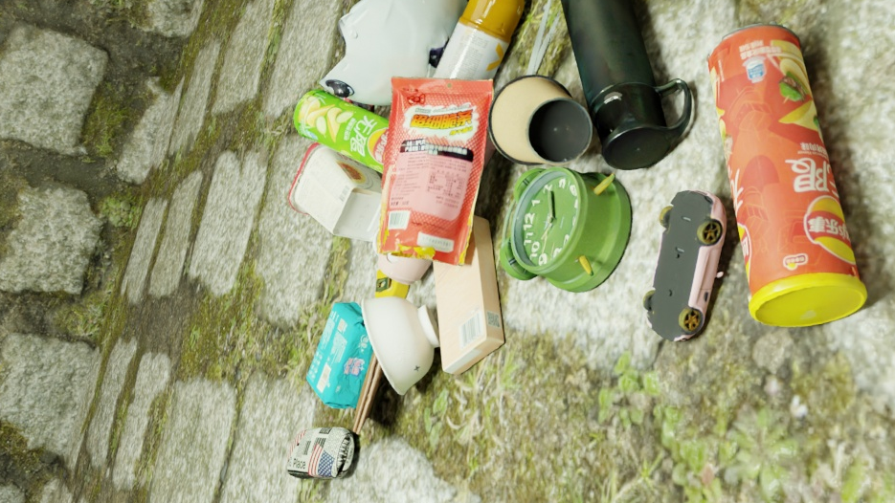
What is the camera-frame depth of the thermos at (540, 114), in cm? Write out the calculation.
Edges: (489, 120), (592, 121)
Real size across the line of sight ≈ 9.9 cm
Apparent size = √((592 - 489)² + (121 - 120)²) = 103 px
Focal length ≈ 880 px
Distance = focal length × real size / apparent size = 880 × 9.9 / 103 = 84.6 cm
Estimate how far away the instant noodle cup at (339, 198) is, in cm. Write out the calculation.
Edges: (294, 175), (379, 218)
Real size across the line of sight ≈ 13.3 cm
Apparent size = √((379 - 294)² + (218 - 175)²) = 95 px
Distance = focal length × real size / apparent size = 880 × 13.3 / 95 = 123.2 cm
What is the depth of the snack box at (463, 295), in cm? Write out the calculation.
Edges: (474, 216), (488, 354)
Real size across the line of sight ≈ 15.2 cm
Apparent size = √((488 - 474)² + (354 - 216)²) = 139 px
Distance = focal length × real size / apparent size = 880 × 15.2 / 139 = 96.2 cm
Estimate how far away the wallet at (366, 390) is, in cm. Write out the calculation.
Edges: (378, 362), (356, 434)
Real size across the line of sight ≈ 9.0 cm
Apparent size = √((378 - 356)² + (434 - 362)²) = 75 px
Distance = focal length × real size / apparent size = 880 × 9.0 / 75 = 105.6 cm
